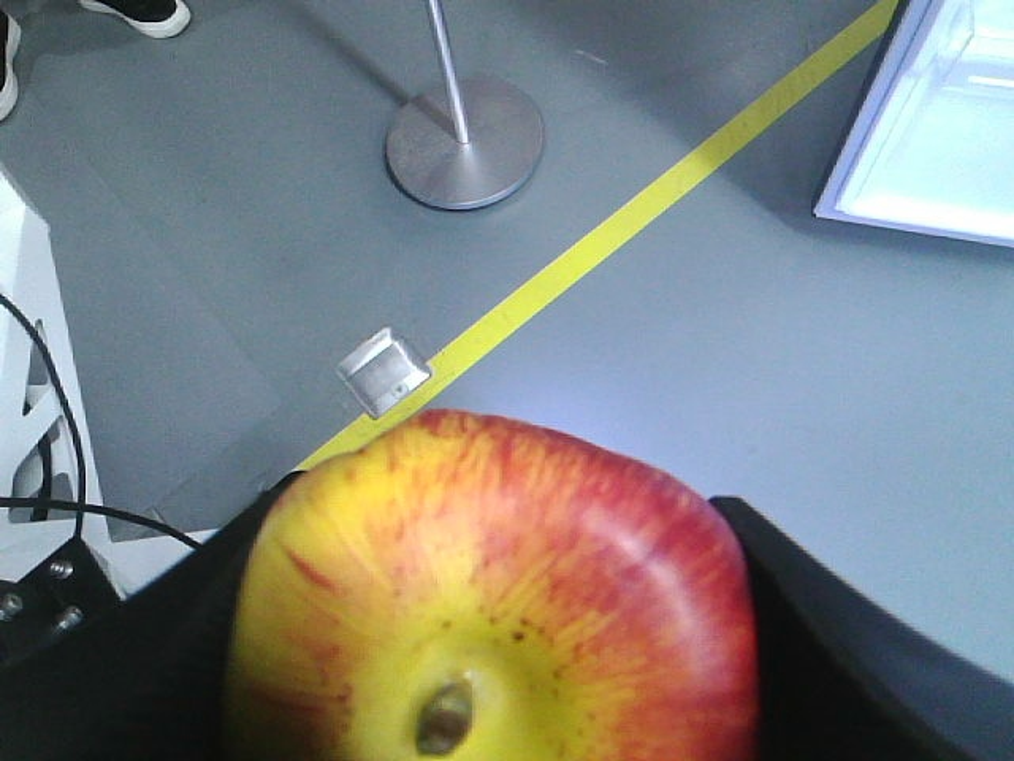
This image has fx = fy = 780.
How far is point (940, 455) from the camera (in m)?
1.114
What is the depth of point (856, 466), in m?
1.117
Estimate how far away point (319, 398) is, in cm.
123.5
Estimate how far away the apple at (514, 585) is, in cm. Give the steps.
Physical size ≈ 6.1 cm
Edges: (241, 585), (747, 585)
Size in pixels = 747 - 241 = 506 px
Depth = focal length * physical size / size in pixels = 780 * 6.1 / 506 = 9.4 cm
